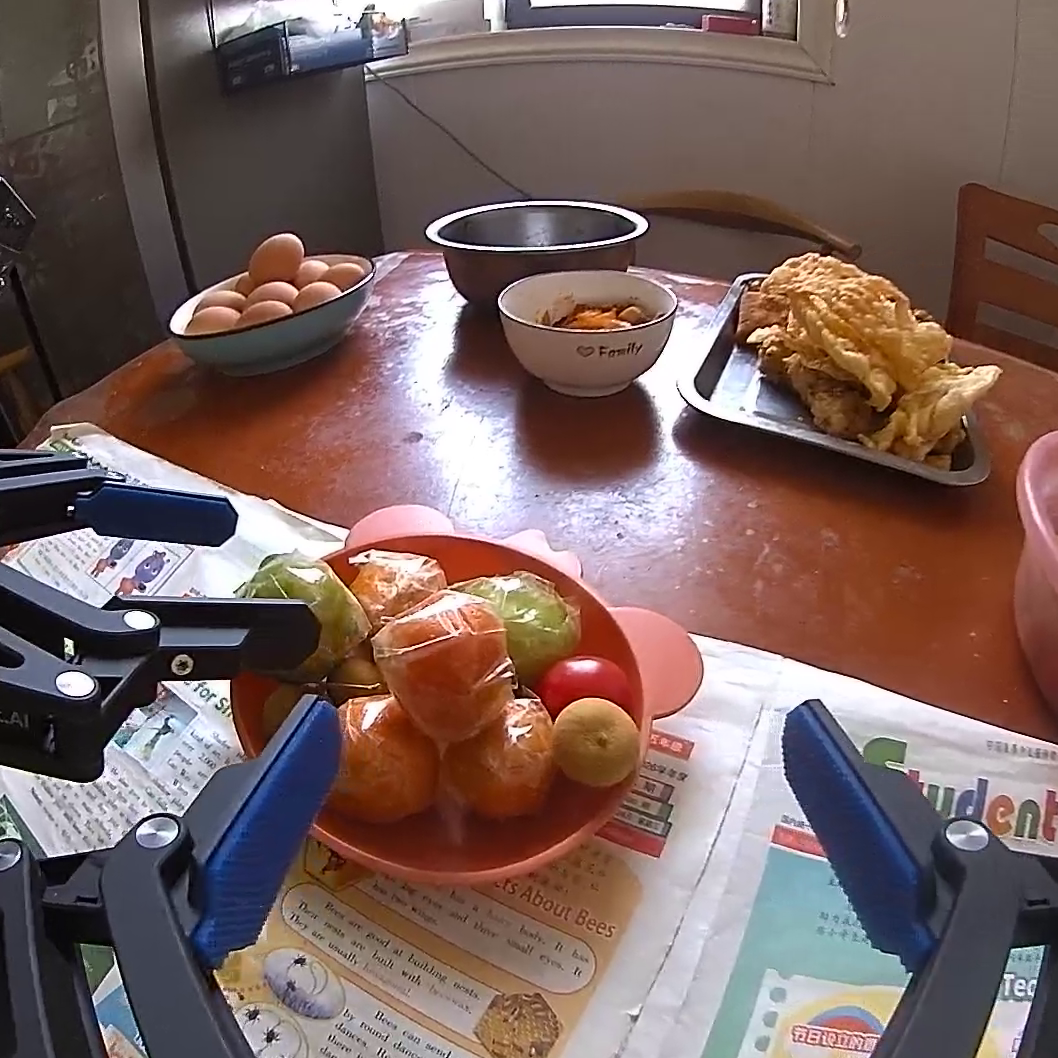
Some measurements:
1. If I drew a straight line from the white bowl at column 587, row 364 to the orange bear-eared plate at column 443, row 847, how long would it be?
around 27.3 cm
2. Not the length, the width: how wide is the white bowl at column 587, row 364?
around 9.9 cm
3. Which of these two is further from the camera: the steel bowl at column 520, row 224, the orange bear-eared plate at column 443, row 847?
the steel bowl
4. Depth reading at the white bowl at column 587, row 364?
around 35.0 cm
